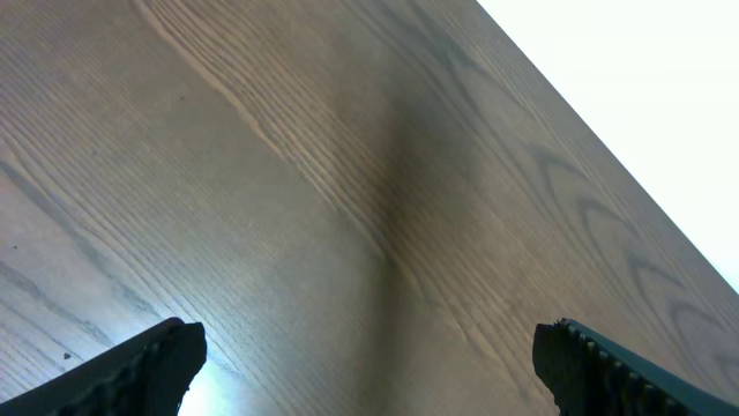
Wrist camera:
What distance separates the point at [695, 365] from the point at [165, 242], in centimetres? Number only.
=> 70.0
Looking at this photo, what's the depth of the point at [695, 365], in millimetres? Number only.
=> 522
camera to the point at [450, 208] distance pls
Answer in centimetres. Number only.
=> 45.5
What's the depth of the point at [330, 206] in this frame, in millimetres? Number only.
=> 414
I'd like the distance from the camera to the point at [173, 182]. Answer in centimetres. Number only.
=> 37.4
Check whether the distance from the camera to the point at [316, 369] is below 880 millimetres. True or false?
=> True
